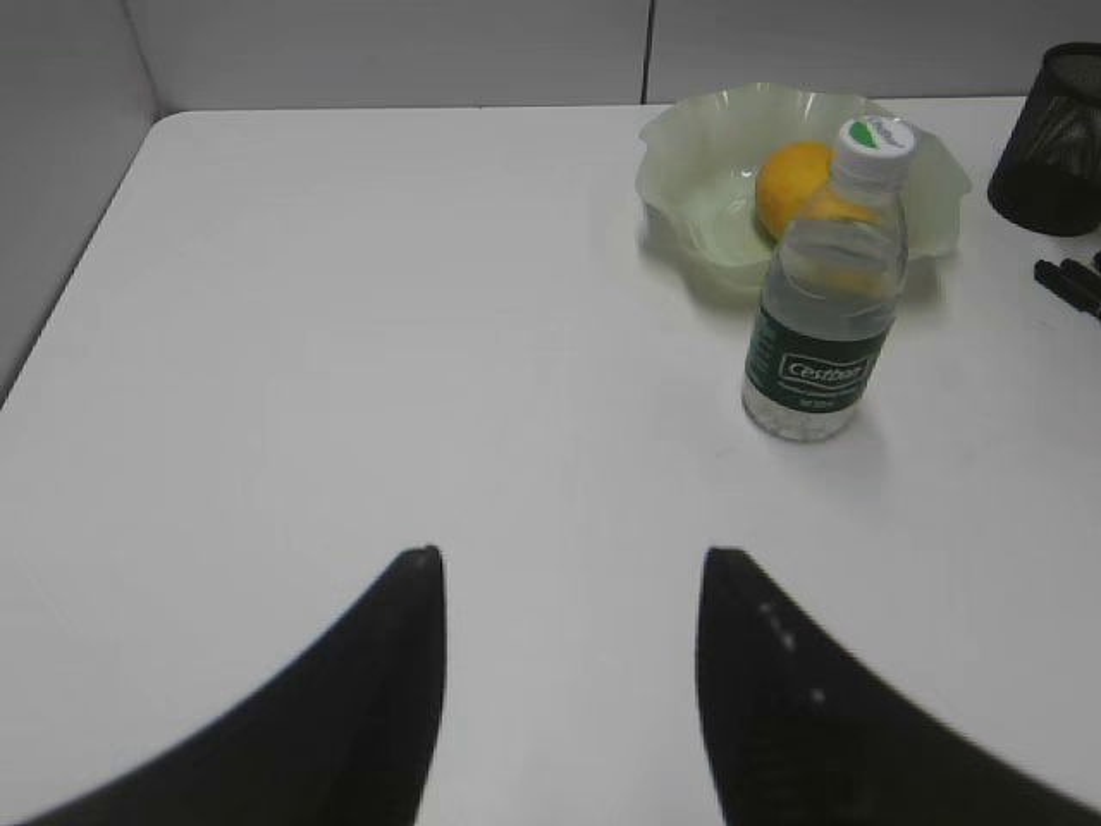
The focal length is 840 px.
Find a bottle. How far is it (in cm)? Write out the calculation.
Position in the image: (831, 291)
Edge pixels: (772, 260), (898, 294)
Size in pixels = sqrt((898 - 772)^2 + (294 - 260)^2) = 131 px
Physical size ≈ 5.9 cm
Depth = focal length * physical size / size in pixels = 840 * 5.9 / 131 = 37.8 cm
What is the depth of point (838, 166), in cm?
35.6
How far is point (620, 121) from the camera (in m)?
0.69
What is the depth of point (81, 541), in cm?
41.0
